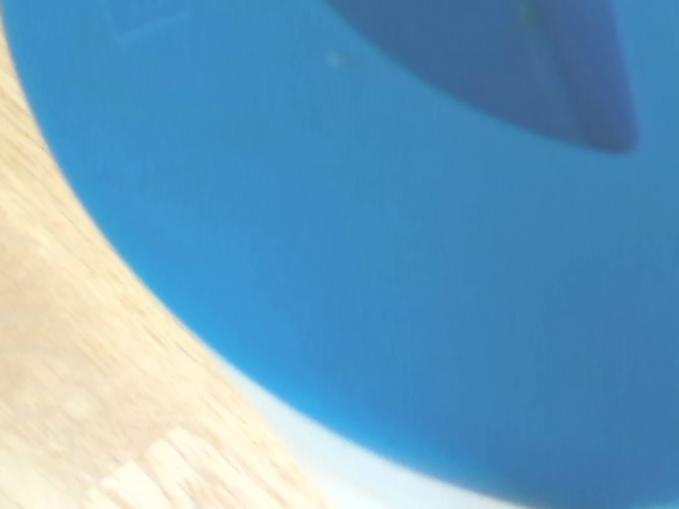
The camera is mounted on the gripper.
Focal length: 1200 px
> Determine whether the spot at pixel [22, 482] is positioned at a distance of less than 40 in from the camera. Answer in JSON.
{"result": true}
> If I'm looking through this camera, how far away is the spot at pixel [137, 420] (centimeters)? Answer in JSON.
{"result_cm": 38.2}
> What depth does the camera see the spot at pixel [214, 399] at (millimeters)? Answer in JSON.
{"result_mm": 383}
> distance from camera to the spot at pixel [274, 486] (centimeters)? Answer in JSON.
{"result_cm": 40.1}
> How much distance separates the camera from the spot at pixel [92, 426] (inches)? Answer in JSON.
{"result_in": 15.0}
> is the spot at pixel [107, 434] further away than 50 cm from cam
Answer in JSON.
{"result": false}
